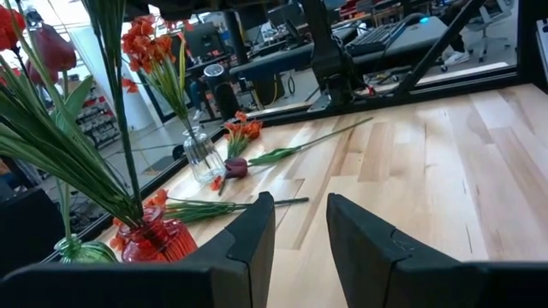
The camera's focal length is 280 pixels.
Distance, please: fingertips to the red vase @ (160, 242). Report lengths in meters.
0.150
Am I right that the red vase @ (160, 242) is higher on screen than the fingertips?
no
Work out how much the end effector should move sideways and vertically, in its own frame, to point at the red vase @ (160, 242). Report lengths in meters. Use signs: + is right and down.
(-0.100, 0.079)
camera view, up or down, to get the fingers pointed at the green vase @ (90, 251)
down
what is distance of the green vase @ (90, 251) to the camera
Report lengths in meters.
0.351
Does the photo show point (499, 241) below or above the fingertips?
below
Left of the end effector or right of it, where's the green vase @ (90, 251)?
left
